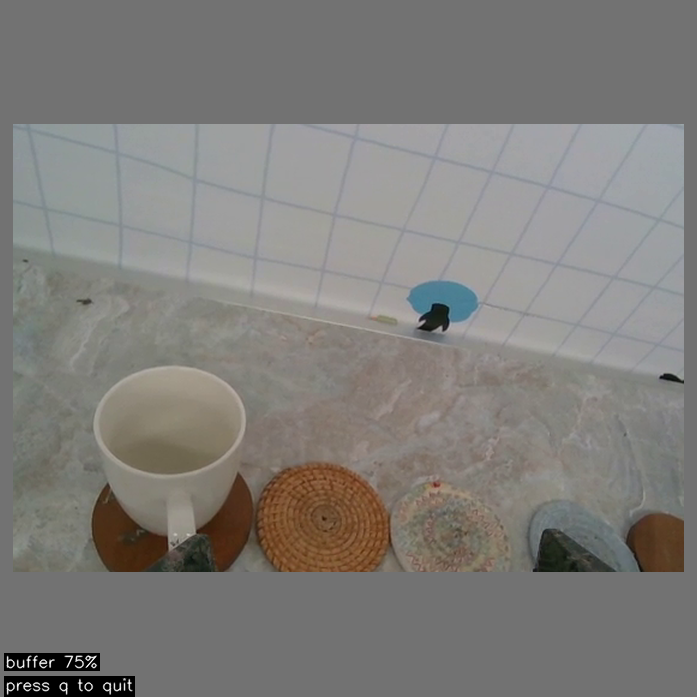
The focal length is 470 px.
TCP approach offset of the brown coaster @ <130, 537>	16.8 centimeters
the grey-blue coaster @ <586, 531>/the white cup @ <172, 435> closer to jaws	The white cup
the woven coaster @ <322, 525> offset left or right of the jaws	Left 3.9 centimeters
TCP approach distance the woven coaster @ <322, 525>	21.2 centimeters
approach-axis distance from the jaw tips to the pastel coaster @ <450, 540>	22.2 centimeters
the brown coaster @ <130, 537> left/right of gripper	Left
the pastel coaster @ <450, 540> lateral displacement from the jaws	Right 6.6 centimeters
